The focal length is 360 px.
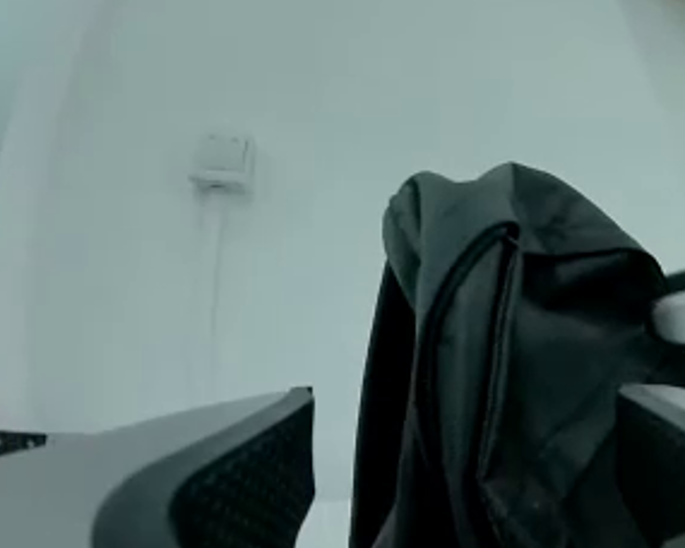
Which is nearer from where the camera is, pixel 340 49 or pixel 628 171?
pixel 340 49

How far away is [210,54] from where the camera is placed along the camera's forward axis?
0.604m

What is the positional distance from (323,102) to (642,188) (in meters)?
0.914

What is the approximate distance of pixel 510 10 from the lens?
704 millimetres

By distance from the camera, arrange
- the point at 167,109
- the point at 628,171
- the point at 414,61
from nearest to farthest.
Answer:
the point at 167,109, the point at 414,61, the point at 628,171

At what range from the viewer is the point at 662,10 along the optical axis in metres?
0.832

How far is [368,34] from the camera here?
2.137 feet

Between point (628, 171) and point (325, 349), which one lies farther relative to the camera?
point (628, 171)

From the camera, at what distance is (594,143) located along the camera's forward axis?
0.749 meters

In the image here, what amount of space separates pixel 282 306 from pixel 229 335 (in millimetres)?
96

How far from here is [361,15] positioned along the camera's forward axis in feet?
2.125

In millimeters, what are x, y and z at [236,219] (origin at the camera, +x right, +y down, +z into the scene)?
(-176, -86, 620)

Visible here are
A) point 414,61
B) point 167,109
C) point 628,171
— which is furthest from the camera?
point 628,171

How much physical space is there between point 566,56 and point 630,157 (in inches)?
14.12

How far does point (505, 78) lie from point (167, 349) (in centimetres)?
86.8

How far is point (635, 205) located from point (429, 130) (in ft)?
2.166

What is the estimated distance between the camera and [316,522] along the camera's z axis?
1.652 feet

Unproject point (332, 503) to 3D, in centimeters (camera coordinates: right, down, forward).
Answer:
(-3.4, 36.4, 55.9)

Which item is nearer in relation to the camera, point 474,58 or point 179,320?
point 179,320

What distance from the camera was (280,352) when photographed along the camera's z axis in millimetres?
629

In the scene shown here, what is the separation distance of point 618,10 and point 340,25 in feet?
3.283

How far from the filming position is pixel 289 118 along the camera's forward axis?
632 millimetres

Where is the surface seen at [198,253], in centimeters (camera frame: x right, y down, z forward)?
(-23.4, -2.9, 61.0)
